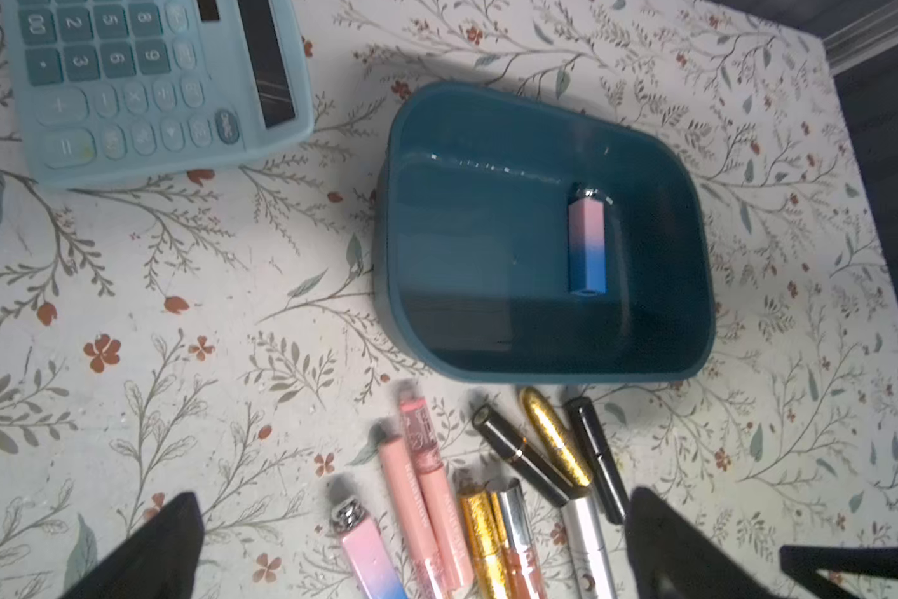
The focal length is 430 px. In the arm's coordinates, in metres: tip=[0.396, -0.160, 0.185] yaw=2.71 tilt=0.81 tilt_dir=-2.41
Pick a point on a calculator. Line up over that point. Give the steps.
Calculator: pixel (158, 68)
Going straight down, the gripper lands at: (298, 438)
Offset right in the picture: about -0.091 m
Offset up in the picture: about 0.183 m
Picture right, in the arm's axes = (cos(yaw), sin(yaw)) = (cos(2.71), sin(2.71)) = (-0.908, 0.418)
Picture up, in the arm's axes = (-sin(yaw), cos(yaw)) = (-0.418, -0.908)
Move = offset right * picture right + offset up * picture up = -0.091 * (-0.908, 0.418) + 0.183 * (-0.418, -0.908) = (0.006, -0.204) m
Target = tip + move = (0.396, -0.160) + (0.006, -0.204) = (0.402, -0.364) m
Distance to move = sqrt(0.006^2 + (-0.204)^2) = 0.204 m
Already lined up (within 0.02 m)? 0.204 >= 0.02, so no
